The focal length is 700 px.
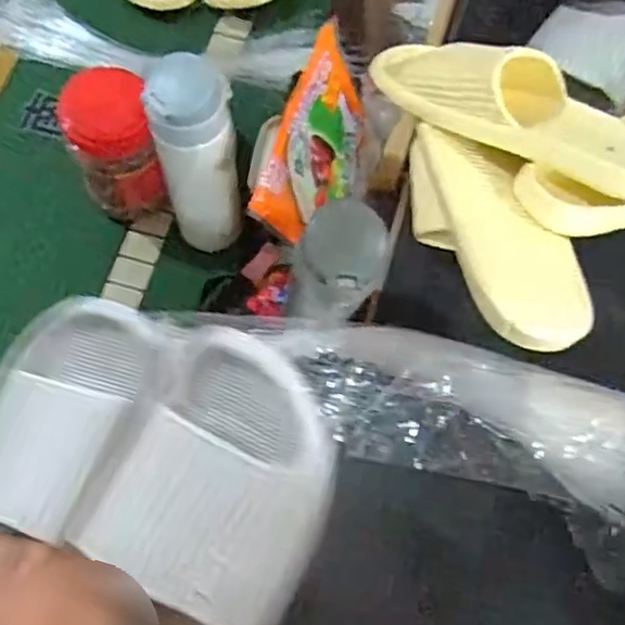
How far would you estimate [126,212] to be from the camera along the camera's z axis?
2.395 feet

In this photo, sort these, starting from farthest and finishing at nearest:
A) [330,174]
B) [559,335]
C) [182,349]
[330,174]
[559,335]
[182,349]

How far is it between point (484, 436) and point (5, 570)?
0.342 m

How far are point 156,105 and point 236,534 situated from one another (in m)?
0.327

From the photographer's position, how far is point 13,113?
821 millimetres

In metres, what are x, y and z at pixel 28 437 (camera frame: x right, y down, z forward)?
(-0.172, 0.076, 0.425)

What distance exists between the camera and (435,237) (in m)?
0.594

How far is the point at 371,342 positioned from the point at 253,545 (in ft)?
0.686

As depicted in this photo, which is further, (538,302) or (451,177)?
(451,177)

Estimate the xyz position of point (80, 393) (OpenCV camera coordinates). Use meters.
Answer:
(-0.143, 0.050, 0.431)

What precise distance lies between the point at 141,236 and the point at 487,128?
376 millimetres

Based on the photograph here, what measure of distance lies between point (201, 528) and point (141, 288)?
1.272 feet

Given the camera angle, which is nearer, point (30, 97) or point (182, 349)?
point (182, 349)

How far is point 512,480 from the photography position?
535mm

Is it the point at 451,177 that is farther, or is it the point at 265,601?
the point at 451,177

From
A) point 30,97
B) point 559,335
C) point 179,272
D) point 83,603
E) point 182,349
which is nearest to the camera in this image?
point 83,603

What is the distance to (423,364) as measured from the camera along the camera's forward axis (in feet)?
1.813

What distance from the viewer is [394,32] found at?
881 mm

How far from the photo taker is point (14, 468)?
0.418 metres

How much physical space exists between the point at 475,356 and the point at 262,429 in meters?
0.221

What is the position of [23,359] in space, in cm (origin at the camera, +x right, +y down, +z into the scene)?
(-19.0, 3.1, 46.0)

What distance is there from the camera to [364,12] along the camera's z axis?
2.891 feet

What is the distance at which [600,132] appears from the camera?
0.568 metres
